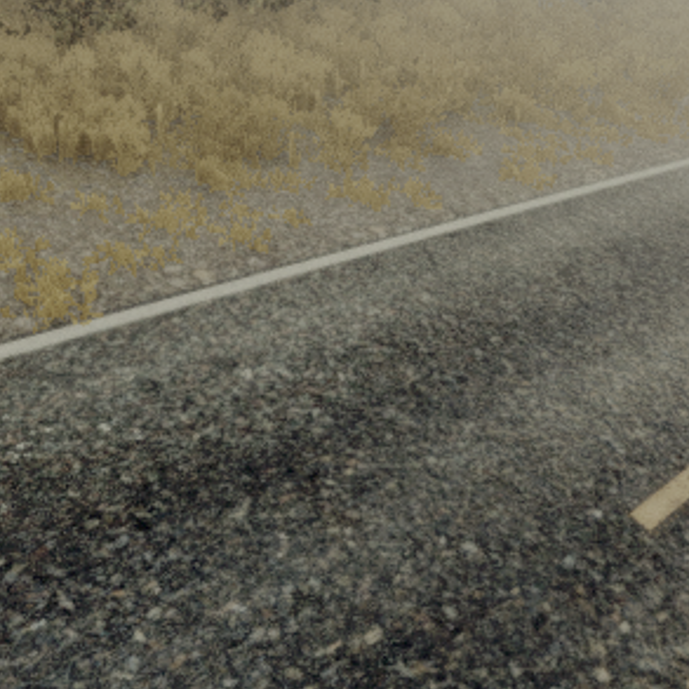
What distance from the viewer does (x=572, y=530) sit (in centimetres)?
512

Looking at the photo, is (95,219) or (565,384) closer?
(565,384)

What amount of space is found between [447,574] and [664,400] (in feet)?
10.5

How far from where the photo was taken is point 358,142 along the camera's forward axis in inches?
386

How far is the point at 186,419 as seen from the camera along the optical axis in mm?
5030

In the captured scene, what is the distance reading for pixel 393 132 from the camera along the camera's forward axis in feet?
36.2

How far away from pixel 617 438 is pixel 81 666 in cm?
446

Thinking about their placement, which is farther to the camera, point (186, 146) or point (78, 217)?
point (186, 146)

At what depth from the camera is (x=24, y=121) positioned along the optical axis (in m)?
7.80

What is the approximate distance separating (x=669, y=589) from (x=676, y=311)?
399cm

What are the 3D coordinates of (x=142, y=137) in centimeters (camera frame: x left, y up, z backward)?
(211, 204, -799)

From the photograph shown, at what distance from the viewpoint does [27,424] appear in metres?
4.61

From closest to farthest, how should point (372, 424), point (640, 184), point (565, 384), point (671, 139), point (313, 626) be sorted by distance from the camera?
point (313, 626) < point (372, 424) < point (565, 384) < point (640, 184) < point (671, 139)

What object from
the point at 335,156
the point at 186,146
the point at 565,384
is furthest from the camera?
the point at 335,156

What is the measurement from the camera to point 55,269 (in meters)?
6.02

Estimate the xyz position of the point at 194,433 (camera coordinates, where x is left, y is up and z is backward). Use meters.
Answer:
(1.02, -0.62, -4.93)

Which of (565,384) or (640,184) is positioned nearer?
(565,384)

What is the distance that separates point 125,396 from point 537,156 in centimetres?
802

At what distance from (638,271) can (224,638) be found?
6.75 meters

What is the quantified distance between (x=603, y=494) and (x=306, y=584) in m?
2.48

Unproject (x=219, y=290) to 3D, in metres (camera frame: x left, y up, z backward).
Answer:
(1.09, 0.42, -6.53)

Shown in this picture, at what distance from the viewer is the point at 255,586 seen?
4.03 meters

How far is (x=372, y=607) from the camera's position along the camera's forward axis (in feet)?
13.5
